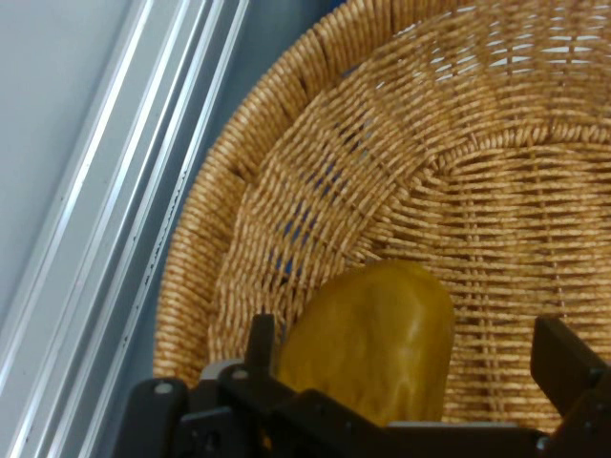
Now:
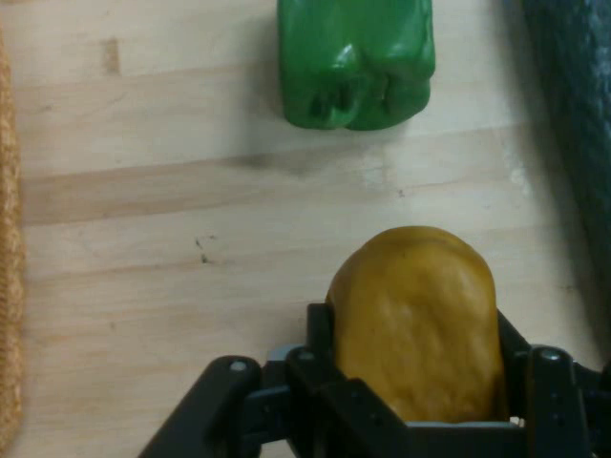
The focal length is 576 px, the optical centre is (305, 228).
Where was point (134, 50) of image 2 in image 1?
out of view
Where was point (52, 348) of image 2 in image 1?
out of view
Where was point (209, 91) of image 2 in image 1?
out of view
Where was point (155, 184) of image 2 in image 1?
out of view
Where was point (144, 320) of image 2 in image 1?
out of view
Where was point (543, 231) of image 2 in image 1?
out of view
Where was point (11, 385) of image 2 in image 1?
out of view
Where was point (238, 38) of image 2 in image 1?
out of view
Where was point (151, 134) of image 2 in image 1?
out of view
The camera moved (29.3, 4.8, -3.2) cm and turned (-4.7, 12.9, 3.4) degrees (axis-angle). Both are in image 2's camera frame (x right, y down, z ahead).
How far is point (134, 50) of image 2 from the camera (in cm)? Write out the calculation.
Match in image 1: out of view, so can't triangulate
Depth by eye ≈ 27.9 cm
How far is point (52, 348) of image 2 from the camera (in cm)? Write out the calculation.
Match in image 1: out of view, so can't triangulate
Depth by eye ≈ 25.1 cm
